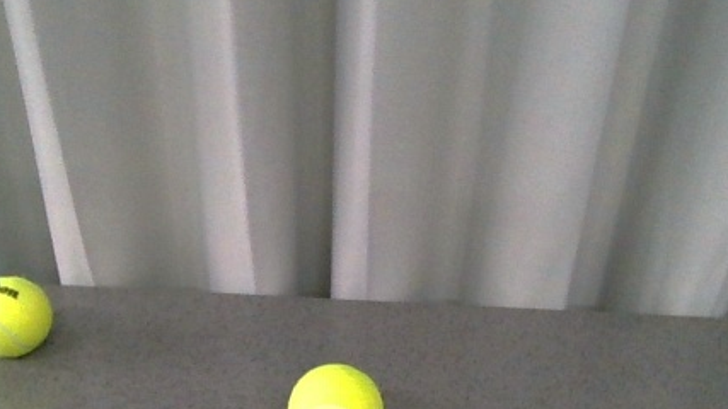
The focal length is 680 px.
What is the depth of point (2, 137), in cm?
65.5
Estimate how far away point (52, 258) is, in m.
0.71
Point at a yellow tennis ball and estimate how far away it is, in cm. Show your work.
Location: (5, 314)
Endpoints: (8, 276), (8, 357)
Size in the image = 357 − 276 = 81 px
Actual size ≈ 6.8 cm
Distance from the camera = focal length × actual size ÷ size in the image = 680 × 6.8 ÷ 81 = 57.1 cm
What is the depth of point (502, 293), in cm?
68.4
